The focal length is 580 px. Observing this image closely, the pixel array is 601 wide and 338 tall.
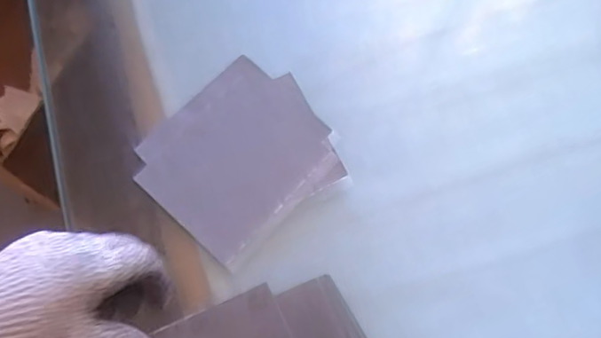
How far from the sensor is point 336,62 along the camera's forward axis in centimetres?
48.9

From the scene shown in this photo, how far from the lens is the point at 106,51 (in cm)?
50.2

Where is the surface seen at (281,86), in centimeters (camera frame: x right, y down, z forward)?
(-1.6, -6.9, 48.3)

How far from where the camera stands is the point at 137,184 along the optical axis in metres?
0.450

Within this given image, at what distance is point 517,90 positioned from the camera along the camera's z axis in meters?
0.489

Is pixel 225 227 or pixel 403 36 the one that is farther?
pixel 403 36

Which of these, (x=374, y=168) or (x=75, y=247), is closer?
(x=75, y=247)

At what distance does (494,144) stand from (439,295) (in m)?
0.134

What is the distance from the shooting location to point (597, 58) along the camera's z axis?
1.646 ft

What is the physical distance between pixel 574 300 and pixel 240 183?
0.265 metres

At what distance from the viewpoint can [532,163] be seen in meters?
0.465

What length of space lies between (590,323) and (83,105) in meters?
0.431

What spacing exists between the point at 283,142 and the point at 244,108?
4.6 centimetres

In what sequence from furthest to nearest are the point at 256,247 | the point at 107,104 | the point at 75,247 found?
the point at 107,104 > the point at 256,247 > the point at 75,247

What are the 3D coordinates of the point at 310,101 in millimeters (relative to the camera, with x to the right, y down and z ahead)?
(8, -56, 475)

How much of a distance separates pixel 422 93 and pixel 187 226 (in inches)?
8.75

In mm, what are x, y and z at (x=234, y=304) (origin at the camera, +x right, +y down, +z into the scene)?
(-47, 97, 410)

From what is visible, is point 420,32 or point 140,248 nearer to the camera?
point 140,248

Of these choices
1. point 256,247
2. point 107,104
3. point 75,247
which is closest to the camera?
point 75,247

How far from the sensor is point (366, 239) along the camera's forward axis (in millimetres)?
442

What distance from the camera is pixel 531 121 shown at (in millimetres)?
478

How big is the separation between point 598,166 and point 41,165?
0.702 meters

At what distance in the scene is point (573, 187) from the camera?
1.493 ft
